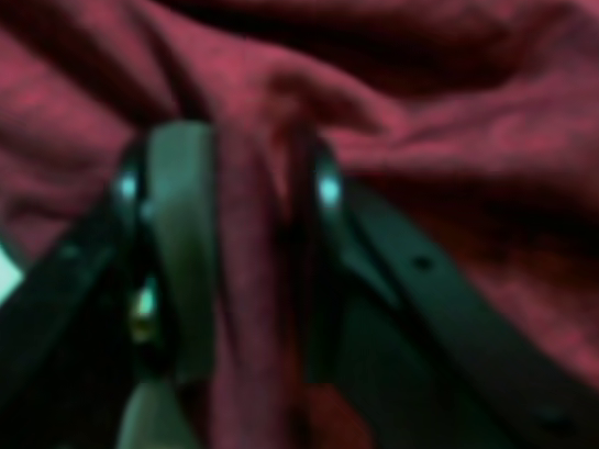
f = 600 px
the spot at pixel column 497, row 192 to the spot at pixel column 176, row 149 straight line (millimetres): 61
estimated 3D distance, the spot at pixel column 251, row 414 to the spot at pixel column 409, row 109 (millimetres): 67
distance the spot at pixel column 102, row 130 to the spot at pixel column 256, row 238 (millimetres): 37
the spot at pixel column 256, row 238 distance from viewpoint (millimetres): 111
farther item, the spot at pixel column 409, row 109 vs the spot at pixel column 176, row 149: spot at pixel column 409, row 109
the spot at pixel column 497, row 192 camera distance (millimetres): 118
